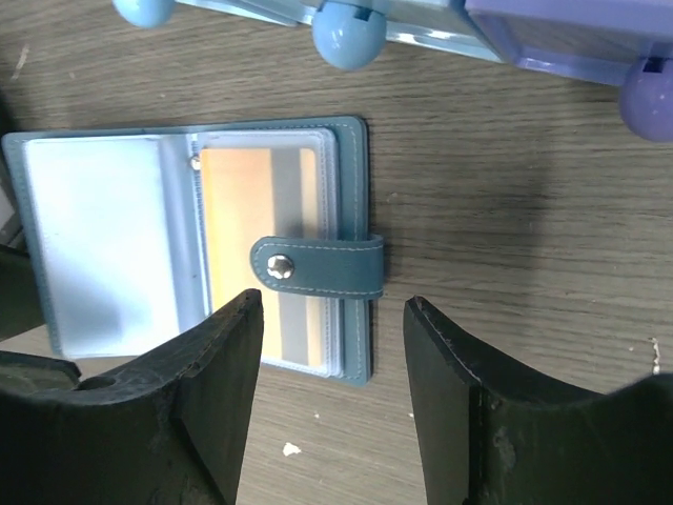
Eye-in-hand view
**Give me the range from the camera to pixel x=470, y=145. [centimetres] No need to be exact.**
15 centimetres

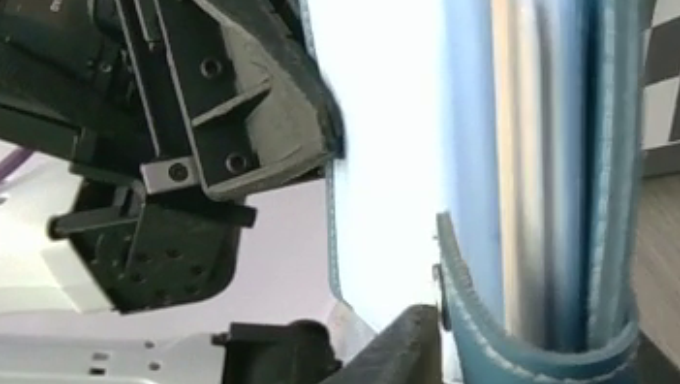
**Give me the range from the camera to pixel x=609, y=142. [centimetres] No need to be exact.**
9 centimetres

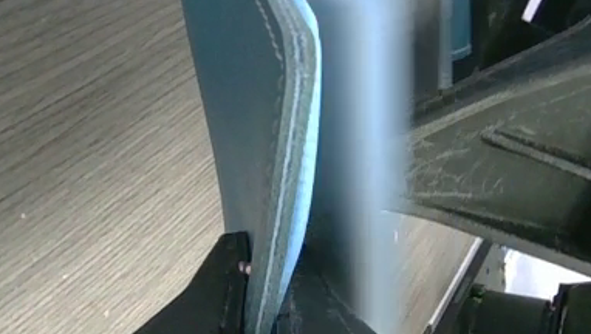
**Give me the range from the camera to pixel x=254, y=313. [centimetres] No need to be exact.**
9 centimetres

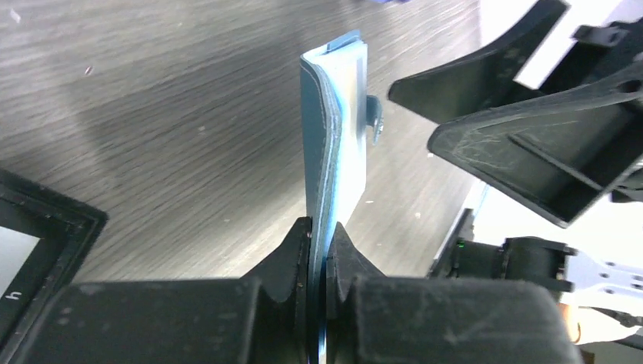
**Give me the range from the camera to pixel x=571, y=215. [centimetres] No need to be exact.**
16 centimetres

